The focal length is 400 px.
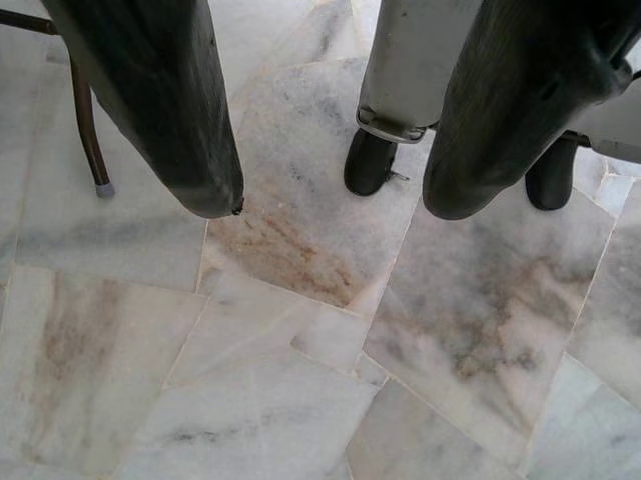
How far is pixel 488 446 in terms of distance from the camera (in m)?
0.665

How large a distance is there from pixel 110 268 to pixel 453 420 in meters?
0.625

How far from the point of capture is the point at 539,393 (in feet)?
2.173

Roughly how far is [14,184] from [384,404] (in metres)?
0.715

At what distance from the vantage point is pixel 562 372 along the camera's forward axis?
661 millimetres

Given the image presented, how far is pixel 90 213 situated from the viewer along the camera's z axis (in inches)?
25.98

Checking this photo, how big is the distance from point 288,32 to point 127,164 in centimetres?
34.2

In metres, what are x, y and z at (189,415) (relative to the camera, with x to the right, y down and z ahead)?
(-0.220, 0.282, 0.661)

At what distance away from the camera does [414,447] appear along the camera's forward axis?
0.662 m

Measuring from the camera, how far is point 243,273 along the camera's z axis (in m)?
0.674

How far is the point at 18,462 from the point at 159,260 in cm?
42.6

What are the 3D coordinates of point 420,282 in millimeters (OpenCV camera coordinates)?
(162, 61, 664)

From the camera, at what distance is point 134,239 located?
65.9cm

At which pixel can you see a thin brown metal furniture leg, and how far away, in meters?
(88, 129), 0.616 meters

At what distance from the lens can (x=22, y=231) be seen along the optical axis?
661 mm
